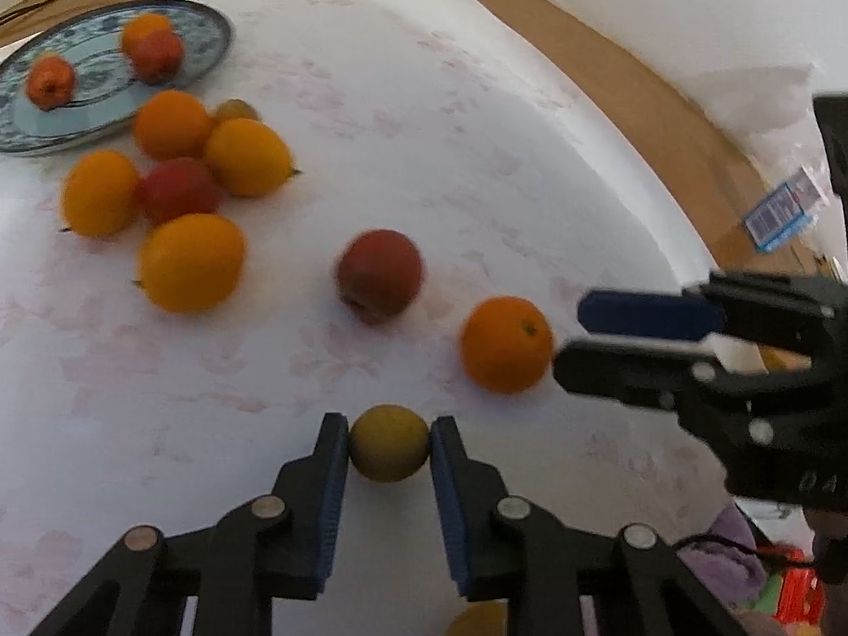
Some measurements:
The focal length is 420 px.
The true width of the red apple is 3.2 cm.
The Euclidean distance from the blue-patterned plate at x=210, y=29 to the small yellow-brown fruit at x=389, y=442 measures 26.3 cm.
As far as I can tell, the small yellow-brown fruit is 11.2 cm from the camera.
In this photo, of the blue-patterned plate and the red apple, the one closer to the camera is the red apple.
